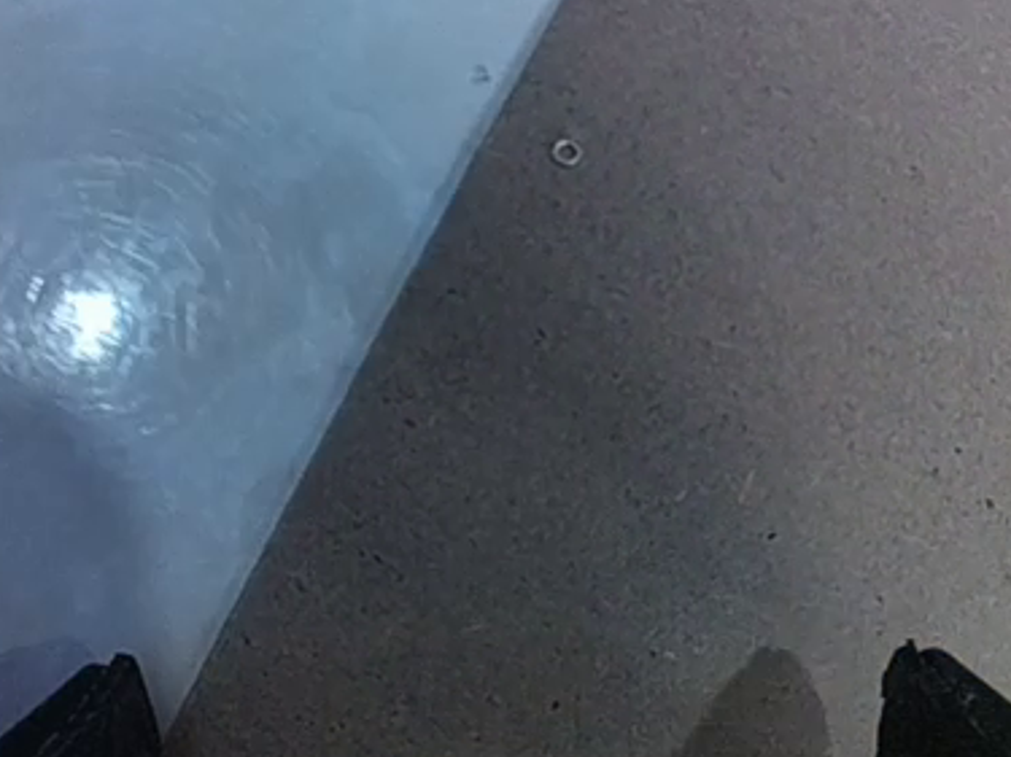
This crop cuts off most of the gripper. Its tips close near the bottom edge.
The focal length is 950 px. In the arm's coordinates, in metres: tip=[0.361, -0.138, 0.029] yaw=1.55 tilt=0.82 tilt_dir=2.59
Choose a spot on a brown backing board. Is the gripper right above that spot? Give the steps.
Brown backing board: at (926, 313)
Spot straight below the gripper: (458, 695)
Gap right in the picture ≈ 0.073 m
Gap up in the picture ≈ 0.049 m
Picture right, in the arm's axes = (cos(yaw), sin(yaw)) = (cos(1.55), sin(1.55)) = (0.021, 1.000)
Picture up, in the arm's axes = (-sin(yaw), cos(yaw)) = (-1.000, 0.021)
Move = gap right × picture right + gap up × picture up = 0.073 × (0.021, 1.000) + 0.049 × (-1.000, 0.021) = (-0.047, 0.074) m
Target = tip + move = (0.361, -0.138) + (-0.047, 0.074) = (0.314, -0.064) m
Distance to move = √((-0.047)² + 0.074²) = 0.088 m
Lined up (within 0.02 m)? 0.088 ≥ 0.02, so no
